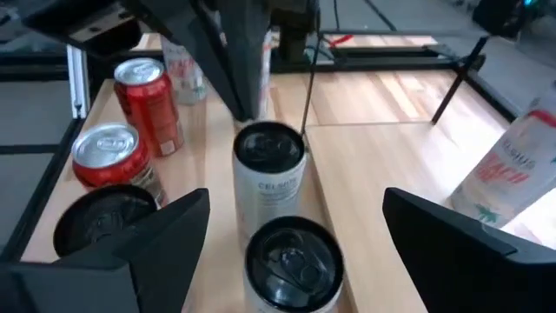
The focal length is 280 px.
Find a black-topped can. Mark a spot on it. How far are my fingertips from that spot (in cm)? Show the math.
Where the fingertips would meet: pixel (303, 202), depth ≈ 10.9 cm
Black-topped can: pixel (294, 261), depth ≈ 15.2 cm
Ahead = object depth - fingertip depth = 15.2 - 10.9 = 4.3 cm
Right of the fingertips ≈ -0.1 cm
Down from the fingertips ≈ 3.9 cm
Straight-line distance = √(ahead² + right² + down²) = √(4.3² + (-0.1)² + 3.9²) = 5.8 cm
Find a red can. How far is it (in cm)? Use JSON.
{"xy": [143, 83], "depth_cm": 31.6}
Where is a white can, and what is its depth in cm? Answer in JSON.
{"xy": [512, 177], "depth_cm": 24.7}
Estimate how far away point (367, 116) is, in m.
0.495
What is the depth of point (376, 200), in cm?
31.7
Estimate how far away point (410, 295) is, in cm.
24.9
